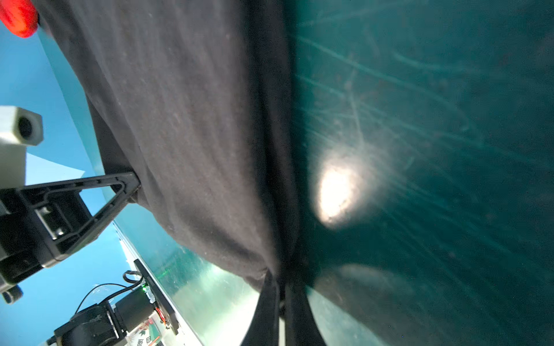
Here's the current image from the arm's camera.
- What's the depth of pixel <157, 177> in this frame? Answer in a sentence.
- It's 0.134 metres away.
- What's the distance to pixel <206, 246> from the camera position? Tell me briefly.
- Somewhere near 0.121 metres.
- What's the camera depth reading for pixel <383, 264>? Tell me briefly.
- Looks like 0.064 metres.
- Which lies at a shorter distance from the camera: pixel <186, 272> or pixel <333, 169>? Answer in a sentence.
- That would be pixel <333, 169>.
